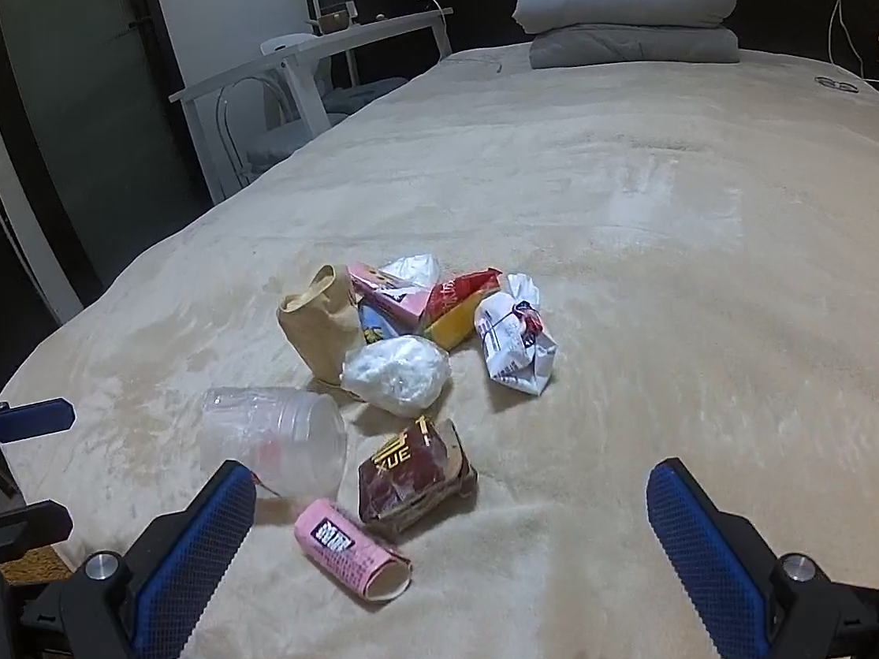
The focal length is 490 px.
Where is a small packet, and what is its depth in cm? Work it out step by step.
Position in the image: (520, 352)
Opposite edges: (483, 348), (543, 328)
Size in pixels = sqrt((543 - 483)^2 + (348 - 328)^2) = 63 px
Physical size ≈ 3.7 cm
Depth = focal length * physical size / size in pixels = 490 * 3.7 / 63 = 28.8 cm
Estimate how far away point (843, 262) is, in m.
0.322
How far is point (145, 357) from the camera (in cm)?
42.8
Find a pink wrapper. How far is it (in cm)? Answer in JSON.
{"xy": [371, 569], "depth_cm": 20.6}
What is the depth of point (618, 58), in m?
1.150
